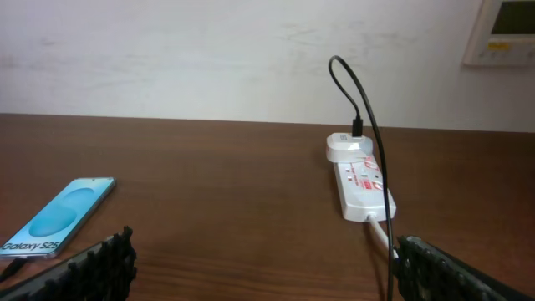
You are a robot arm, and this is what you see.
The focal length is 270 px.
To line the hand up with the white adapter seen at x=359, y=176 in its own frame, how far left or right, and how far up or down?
Right by 13.4 centimeters, down by 12.5 centimeters
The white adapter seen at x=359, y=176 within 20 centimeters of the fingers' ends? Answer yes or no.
No
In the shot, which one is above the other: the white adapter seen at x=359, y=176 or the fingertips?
The white adapter seen at x=359, y=176
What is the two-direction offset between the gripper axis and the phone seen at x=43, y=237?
Left by 26.2 centimeters, down by 15.4 centimeters
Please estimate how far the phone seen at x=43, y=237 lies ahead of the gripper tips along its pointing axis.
17.2 centimeters
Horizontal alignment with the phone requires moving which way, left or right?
Left
